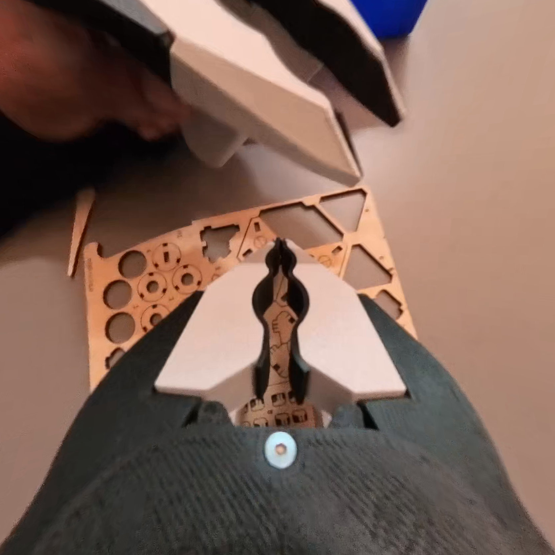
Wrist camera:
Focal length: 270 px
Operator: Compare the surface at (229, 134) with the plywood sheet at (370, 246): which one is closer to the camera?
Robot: the surface at (229, 134)
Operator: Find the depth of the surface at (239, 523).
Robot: 43 millimetres
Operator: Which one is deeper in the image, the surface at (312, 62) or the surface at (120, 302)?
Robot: the surface at (120, 302)
